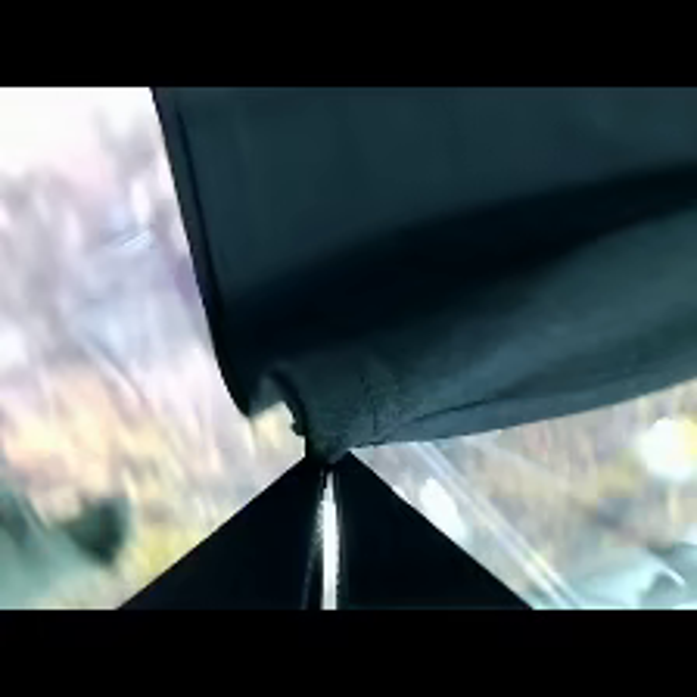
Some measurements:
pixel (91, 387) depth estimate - 252 mm
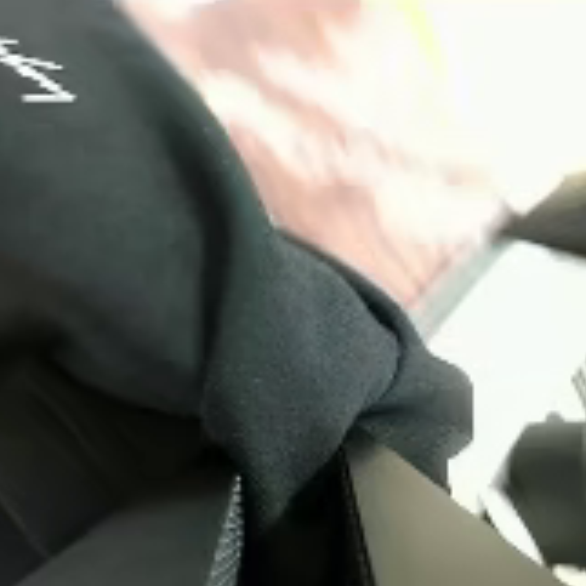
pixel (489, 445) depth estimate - 673 mm
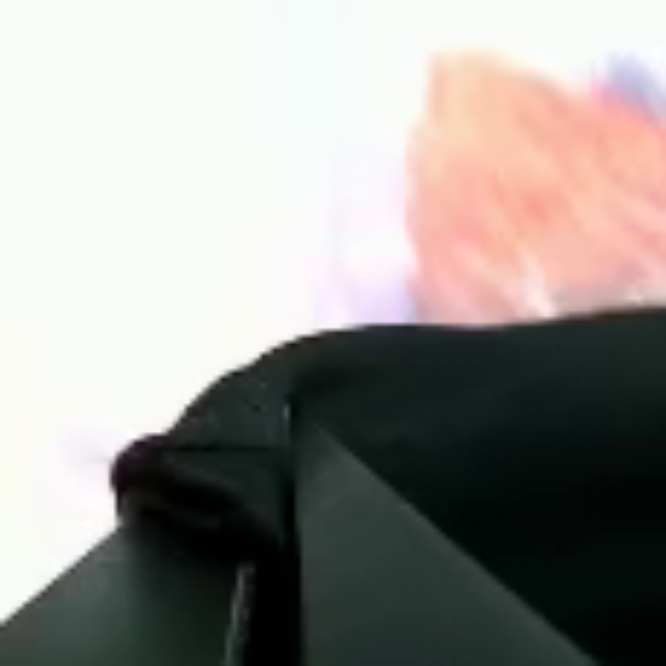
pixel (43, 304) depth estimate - 649 mm
